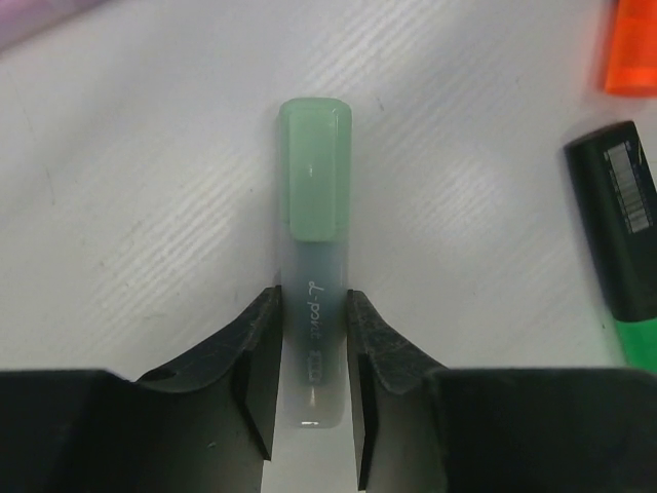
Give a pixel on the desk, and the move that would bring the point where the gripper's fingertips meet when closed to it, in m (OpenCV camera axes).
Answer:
(123,185), offset (-0.065, -0.039, -0.014)

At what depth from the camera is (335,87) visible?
0.445 ft

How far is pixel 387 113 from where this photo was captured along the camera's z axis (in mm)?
139

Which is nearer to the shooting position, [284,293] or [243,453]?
[243,453]

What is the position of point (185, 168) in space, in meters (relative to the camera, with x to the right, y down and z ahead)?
(-0.050, -0.028, 0.137)

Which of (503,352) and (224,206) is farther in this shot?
(503,352)

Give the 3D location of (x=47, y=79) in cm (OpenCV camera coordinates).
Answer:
(-9.0, -5.5, 12.6)

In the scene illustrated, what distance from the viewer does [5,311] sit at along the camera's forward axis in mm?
141

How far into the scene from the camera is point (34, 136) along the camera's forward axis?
5.10 inches

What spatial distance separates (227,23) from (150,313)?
0.103 metres

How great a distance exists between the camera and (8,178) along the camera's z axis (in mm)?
132

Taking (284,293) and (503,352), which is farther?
(503,352)

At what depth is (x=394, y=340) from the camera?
3.69 inches

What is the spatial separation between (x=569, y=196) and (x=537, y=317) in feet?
0.162

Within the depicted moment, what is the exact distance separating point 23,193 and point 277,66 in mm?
95

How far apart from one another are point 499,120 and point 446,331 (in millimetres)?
82

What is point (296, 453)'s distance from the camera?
165 millimetres

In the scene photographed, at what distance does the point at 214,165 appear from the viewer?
0.137 metres

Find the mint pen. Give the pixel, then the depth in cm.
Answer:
(315, 267), 13.6 cm
